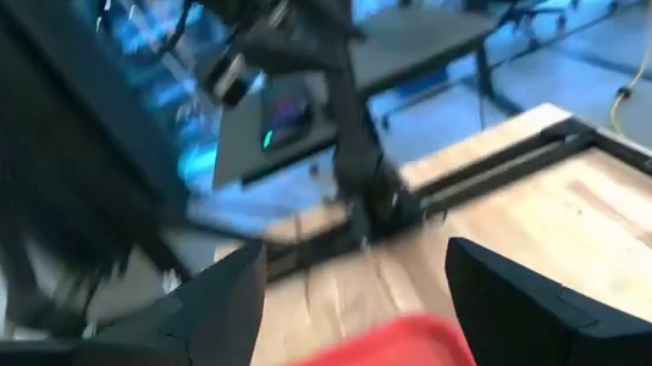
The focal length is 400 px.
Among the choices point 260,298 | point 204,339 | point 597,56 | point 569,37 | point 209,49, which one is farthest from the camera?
point 569,37

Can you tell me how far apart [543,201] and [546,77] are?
2550 millimetres

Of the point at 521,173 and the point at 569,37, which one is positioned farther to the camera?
the point at 569,37

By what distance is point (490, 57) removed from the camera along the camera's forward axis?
3335mm

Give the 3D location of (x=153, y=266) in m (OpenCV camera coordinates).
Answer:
(-0.282, 0.137, 0.637)

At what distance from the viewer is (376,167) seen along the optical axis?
0.611 m

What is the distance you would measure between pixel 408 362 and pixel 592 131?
0.510 m

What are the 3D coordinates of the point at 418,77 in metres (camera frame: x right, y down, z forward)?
(0.222, -0.254, 0.958)

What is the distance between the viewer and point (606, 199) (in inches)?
22.66

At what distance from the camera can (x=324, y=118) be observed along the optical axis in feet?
3.446

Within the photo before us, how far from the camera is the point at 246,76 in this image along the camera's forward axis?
340mm

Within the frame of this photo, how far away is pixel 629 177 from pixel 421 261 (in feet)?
1.086

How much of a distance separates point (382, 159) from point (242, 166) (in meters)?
0.504

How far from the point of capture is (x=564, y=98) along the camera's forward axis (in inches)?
96.77

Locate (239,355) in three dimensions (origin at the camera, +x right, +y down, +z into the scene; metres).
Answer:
(-0.018, 0.035, 0.080)

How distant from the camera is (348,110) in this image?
0.595m

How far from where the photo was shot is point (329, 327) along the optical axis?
1.906ft

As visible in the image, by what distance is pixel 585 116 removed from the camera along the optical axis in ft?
7.325

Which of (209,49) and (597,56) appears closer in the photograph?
(209,49)

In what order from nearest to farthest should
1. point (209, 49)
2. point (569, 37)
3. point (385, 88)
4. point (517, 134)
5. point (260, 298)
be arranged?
1. point (260, 298)
2. point (209, 49)
3. point (517, 134)
4. point (385, 88)
5. point (569, 37)

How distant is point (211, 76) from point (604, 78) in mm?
2859

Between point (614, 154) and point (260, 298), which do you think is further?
point (614, 154)

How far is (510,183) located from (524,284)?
0.668 m
